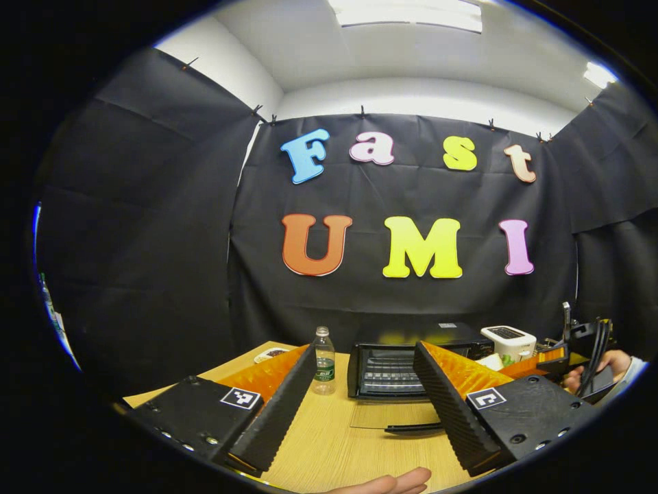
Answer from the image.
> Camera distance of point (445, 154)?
89.1 cm
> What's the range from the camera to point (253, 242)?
95.3 cm
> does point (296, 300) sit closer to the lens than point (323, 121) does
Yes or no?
yes
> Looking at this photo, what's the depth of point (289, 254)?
93.0 cm
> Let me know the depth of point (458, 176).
85.1 cm
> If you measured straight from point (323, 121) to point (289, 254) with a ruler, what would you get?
85.4 cm
